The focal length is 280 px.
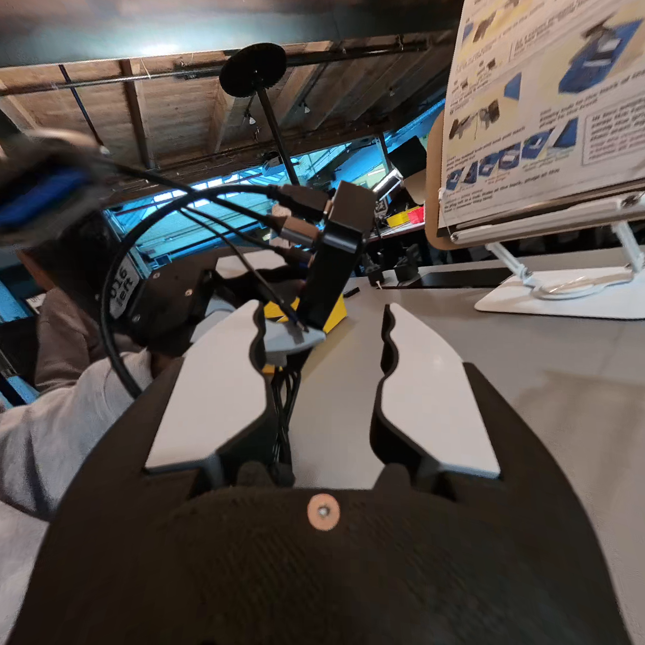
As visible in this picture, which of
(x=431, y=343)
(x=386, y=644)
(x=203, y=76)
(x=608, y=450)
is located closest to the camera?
(x=386, y=644)

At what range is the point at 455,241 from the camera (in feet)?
1.435

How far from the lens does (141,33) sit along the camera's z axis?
178.0 cm

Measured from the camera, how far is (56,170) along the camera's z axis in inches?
3.96

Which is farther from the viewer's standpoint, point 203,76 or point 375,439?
point 203,76

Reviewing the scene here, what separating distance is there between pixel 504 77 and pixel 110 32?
251.2 cm

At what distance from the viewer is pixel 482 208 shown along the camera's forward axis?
1.315 feet

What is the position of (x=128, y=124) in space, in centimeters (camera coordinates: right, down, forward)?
(-292.2, -299.3, 419.8)

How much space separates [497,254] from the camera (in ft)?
1.496

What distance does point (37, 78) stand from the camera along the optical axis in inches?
114.90

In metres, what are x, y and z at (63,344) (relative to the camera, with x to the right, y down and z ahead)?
(-0.948, 0.078, 1.033)

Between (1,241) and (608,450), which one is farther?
(608,450)

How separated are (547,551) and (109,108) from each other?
5524 mm

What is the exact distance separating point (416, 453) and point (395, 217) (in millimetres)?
3018

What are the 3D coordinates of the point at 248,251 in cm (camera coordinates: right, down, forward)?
(-6.1, -5.9, 22.9)

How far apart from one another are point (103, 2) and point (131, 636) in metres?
2.869

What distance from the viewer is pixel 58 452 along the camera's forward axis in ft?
0.793

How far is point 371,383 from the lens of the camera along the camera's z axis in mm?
411

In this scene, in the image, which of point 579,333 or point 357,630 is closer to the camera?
point 357,630

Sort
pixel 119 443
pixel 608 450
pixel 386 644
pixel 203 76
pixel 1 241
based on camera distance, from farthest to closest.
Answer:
pixel 203 76, pixel 608 450, pixel 1 241, pixel 119 443, pixel 386 644

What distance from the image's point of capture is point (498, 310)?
45.3cm

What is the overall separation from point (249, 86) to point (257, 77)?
4.21 inches

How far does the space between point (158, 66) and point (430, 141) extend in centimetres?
442.6
